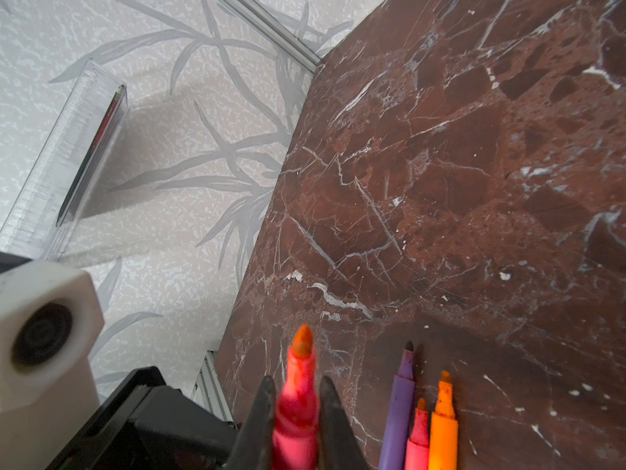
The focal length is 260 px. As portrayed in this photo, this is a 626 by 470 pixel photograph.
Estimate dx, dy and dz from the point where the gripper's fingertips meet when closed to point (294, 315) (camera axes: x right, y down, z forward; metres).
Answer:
(-0.020, 0.056, 0.278)

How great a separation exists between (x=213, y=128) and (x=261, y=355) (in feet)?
1.542

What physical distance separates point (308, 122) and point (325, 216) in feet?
0.893

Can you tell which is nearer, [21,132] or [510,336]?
[510,336]

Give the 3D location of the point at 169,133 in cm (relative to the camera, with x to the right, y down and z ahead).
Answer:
(-31.0, -20.5, 54.8)

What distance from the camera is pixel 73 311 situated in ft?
0.260

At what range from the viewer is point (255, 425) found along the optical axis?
0.209 feet

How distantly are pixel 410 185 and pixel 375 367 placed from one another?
6.68 inches

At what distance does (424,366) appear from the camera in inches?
8.22

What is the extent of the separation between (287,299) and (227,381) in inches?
8.39

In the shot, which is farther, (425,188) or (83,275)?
(425,188)

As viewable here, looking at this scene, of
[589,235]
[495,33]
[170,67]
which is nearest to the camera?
[589,235]

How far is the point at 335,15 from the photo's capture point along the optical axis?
1.866 feet

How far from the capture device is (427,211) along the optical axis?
25.5cm

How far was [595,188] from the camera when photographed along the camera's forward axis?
0.168 meters

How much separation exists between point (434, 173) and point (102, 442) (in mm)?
290

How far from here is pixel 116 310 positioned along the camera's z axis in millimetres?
517

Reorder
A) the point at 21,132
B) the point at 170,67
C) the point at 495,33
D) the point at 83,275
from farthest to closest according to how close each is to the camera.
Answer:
the point at 170,67
the point at 21,132
the point at 495,33
the point at 83,275

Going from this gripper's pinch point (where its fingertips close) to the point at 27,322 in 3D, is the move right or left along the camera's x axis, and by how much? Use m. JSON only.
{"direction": "left", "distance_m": 0.070}

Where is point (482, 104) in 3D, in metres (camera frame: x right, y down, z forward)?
(0.148, -0.108, 0.247)

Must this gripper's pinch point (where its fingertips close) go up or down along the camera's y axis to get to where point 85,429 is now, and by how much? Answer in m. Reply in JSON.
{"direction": "down", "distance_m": 0.027}

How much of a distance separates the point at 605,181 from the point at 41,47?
75.7 centimetres

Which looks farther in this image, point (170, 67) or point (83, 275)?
point (170, 67)

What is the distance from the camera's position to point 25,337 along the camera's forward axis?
0.217 feet

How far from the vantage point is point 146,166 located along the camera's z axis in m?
0.528

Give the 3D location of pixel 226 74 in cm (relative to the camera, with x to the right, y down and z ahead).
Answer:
(-20.2, -34.8, 60.0)

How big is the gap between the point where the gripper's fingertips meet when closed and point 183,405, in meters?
0.060
